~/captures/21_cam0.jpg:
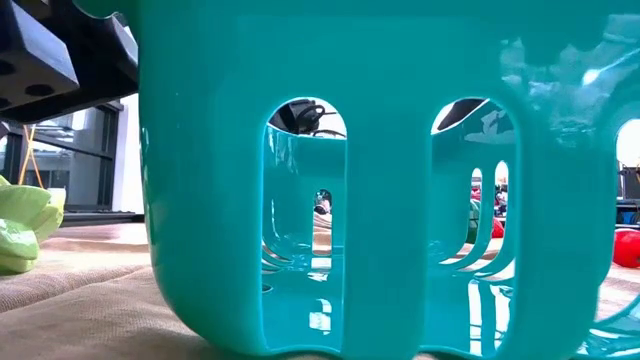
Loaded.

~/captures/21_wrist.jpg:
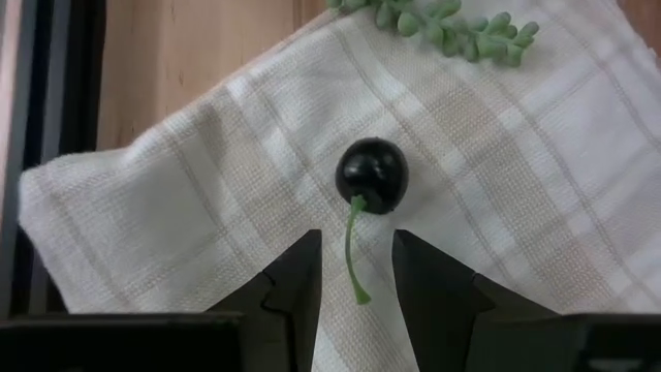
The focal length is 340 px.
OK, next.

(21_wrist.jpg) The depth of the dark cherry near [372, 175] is 10.6 cm.
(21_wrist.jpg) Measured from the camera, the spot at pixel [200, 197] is 11.9 cm away.
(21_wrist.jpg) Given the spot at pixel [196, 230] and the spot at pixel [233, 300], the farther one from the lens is the spot at pixel [196, 230].
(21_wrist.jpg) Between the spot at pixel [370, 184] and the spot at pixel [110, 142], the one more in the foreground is the spot at pixel [370, 184].
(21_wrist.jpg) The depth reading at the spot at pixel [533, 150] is 12.3 cm.
